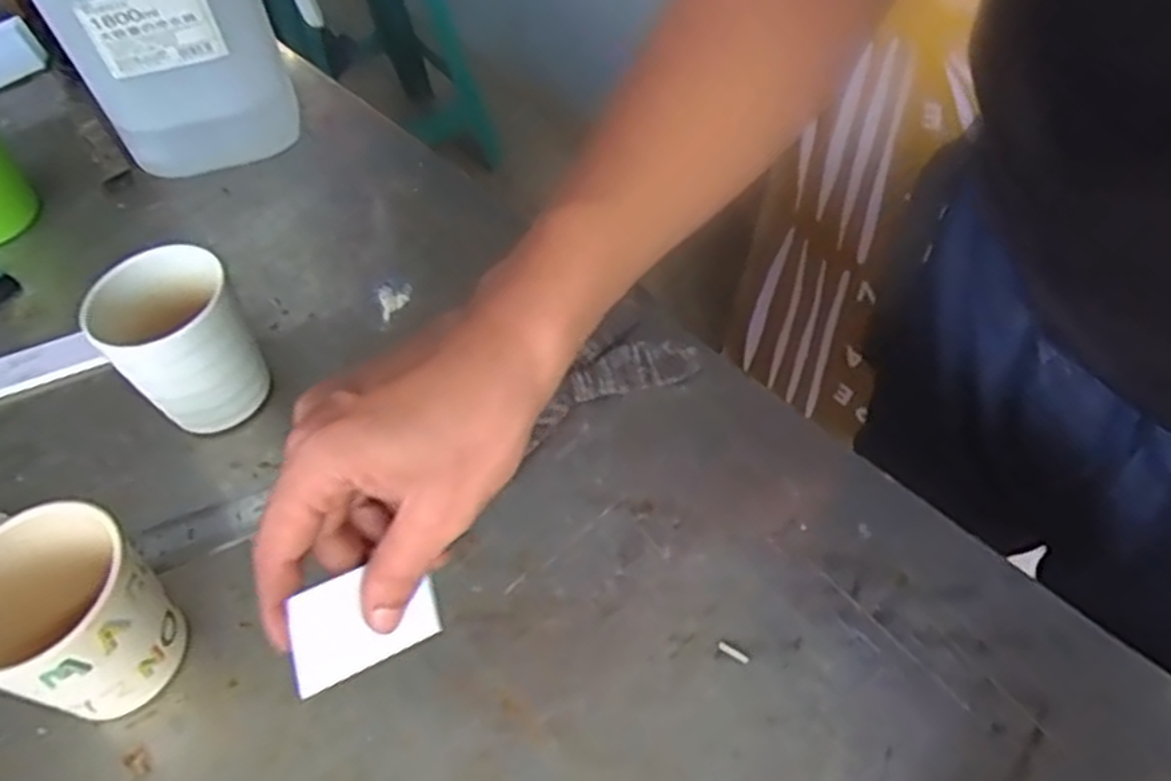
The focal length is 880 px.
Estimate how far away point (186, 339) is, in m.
0.46
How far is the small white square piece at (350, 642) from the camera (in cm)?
33.9
